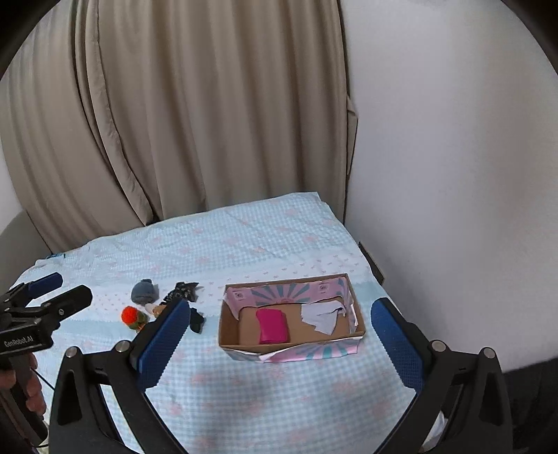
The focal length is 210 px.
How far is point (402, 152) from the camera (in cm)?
56.7
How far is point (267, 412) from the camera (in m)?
0.352
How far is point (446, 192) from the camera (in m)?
0.432
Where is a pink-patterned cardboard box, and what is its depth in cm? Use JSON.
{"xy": [293, 351], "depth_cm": 41.5}
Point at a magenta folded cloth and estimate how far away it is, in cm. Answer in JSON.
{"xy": [273, 326], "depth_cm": 48.0}
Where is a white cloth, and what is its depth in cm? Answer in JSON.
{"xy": [323, 316], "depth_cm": 52.2}
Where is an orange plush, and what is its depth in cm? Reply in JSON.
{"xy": [132, 316], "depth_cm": 50.8}
